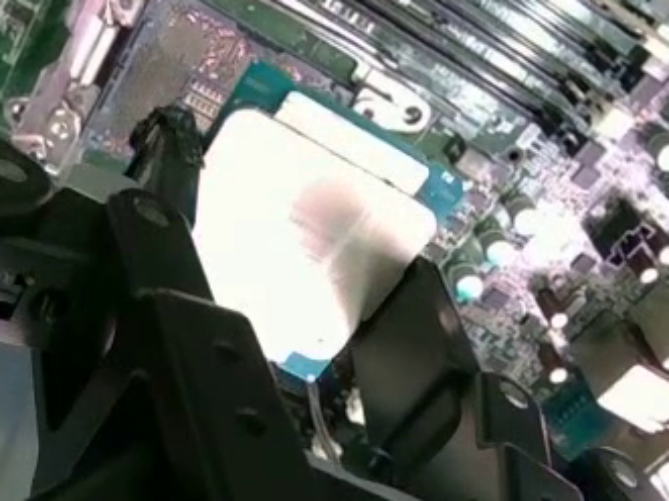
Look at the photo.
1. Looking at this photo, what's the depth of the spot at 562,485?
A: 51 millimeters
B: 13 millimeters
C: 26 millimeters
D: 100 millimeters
D
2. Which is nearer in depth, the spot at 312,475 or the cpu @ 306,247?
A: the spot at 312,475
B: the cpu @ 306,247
A
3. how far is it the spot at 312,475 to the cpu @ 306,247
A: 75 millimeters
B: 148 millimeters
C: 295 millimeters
A
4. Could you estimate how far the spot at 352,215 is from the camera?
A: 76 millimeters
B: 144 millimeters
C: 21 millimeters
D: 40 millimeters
B
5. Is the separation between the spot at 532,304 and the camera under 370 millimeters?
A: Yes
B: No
A
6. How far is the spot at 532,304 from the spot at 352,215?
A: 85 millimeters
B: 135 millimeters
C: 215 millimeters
B
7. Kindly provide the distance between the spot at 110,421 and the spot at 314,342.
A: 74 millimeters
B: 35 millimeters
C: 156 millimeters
A
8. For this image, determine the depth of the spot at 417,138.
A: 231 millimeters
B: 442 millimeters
A
